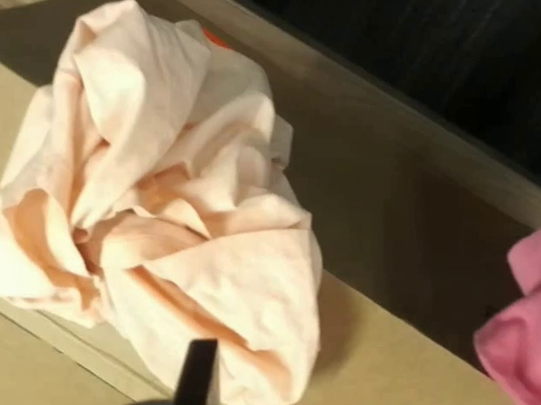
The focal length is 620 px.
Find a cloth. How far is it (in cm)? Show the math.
Pixel: (145, 236)
Opposite edges: (22, 124), (320, 274)
Apparent size = sqrt((320 - 22)**2 + (274 - 124)**2) = 334 px
True size ~ 19.4 cm
Depth = focal length * true size / apparent size = 620 * 19.4 / 334 = 36.0 cm
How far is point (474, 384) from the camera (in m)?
0.399
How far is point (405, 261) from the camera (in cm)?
44.9
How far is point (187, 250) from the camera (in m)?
0.357
